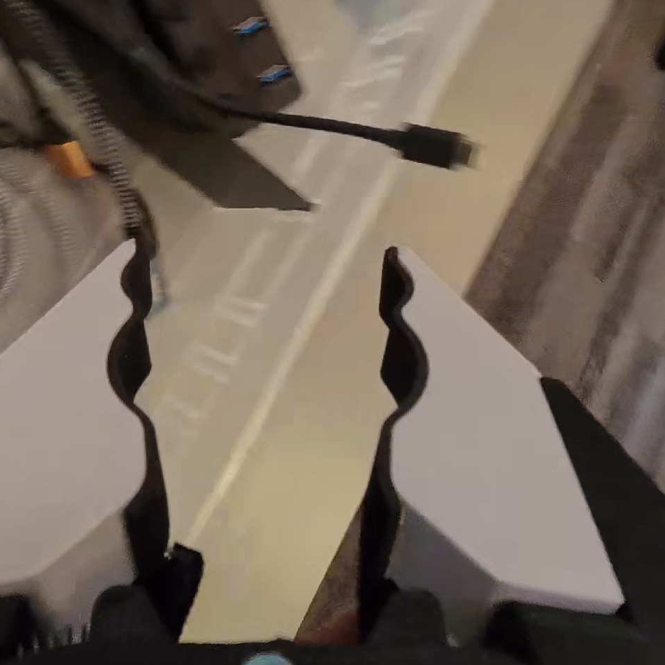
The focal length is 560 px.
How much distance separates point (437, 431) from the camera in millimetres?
84

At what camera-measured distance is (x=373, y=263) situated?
13.24 inches

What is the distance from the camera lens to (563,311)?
1839 mm

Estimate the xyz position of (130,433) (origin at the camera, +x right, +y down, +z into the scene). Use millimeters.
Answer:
(-29, 14, 78)

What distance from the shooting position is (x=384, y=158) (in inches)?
7.91

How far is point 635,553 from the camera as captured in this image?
0.235 feet

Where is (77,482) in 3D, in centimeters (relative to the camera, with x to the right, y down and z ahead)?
(-3.3, 1.9, 7.0)

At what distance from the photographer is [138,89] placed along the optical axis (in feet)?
0.62

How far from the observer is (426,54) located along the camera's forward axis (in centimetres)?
21.6

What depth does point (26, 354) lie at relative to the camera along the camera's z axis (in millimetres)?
89

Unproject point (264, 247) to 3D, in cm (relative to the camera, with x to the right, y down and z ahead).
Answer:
(-2.9, -3.5, 22.6)

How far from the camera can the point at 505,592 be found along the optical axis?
0.216ft
